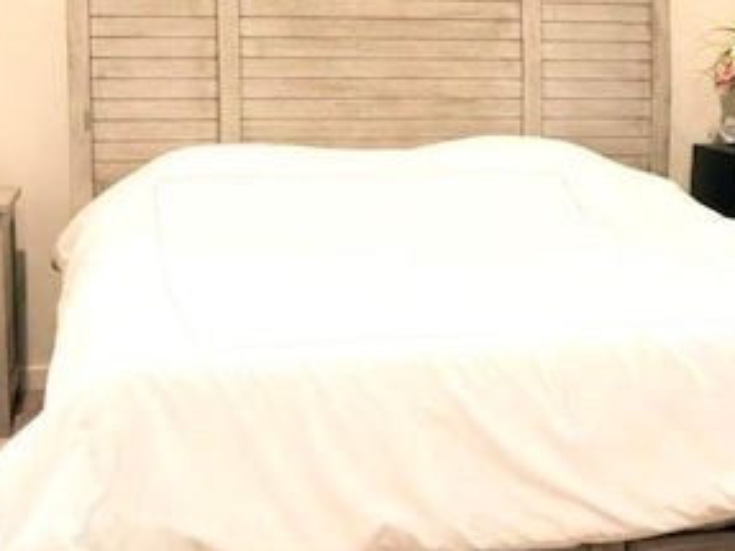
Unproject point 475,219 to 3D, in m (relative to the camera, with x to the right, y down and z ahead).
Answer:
(0.28, -0.15, 3.20)

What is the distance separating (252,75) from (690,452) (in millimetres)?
2087

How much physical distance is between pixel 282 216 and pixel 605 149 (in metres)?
1.27

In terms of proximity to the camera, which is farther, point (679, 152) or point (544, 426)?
point (679, 152)

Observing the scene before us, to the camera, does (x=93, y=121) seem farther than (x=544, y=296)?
Yes

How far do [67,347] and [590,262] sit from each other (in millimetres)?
1230

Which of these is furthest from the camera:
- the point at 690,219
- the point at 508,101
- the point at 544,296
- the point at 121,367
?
the point at 508,101

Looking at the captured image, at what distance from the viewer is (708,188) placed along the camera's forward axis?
3.96m

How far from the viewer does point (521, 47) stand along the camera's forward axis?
3821 millimetres

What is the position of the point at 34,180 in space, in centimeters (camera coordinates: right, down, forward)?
(-104, -30, 387)

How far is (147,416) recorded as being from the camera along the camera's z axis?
73.2 inches

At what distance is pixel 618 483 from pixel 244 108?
2.05 meters

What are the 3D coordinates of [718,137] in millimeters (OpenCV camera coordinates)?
(1209, -476, 4172)

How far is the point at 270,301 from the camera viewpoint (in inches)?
92.1

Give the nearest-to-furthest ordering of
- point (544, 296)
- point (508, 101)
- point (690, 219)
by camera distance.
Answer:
point (544, 296) < point (690, 219) < point (508, 101)

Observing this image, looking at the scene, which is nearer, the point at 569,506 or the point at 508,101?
the point at 569,506

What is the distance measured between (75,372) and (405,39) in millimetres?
2127

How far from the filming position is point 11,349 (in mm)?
3798

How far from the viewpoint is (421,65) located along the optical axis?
3791 millimetres

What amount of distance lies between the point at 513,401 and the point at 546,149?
1.66m

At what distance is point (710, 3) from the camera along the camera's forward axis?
13.5ft

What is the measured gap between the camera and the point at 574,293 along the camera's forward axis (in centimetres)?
243

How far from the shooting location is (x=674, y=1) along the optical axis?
13.4 ft
